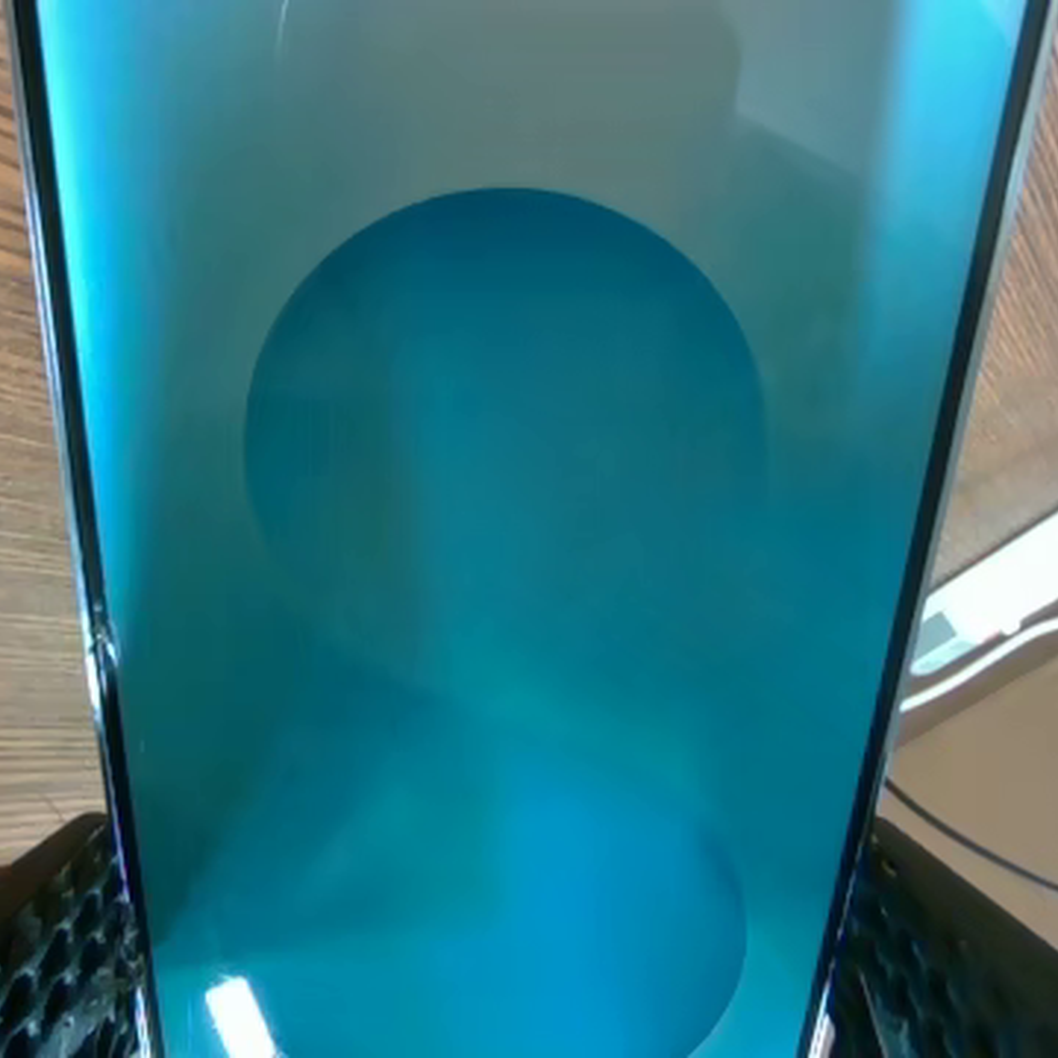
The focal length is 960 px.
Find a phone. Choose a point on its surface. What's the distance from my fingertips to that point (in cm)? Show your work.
Where the fingertips would meet: pixel (474, 869), depth ≈ 9.5 cm
Phone: pixel (518, 265), depth ≈ 6.6 cm
Forward = object depth - fingertip depth = 6.6 - 9.5 = -2.9 cm
Right of the fingertips ≈ 0.3 cm
Down from the fingertips ≈ -5.2 cm
Straight-line distance = √(forward² + right² + down²) = √((-2.9)² + 0.3² + (-5.2)²) = 6.0 cm
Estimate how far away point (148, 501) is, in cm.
7.2
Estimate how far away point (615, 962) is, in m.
0.09
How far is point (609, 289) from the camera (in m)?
0.07
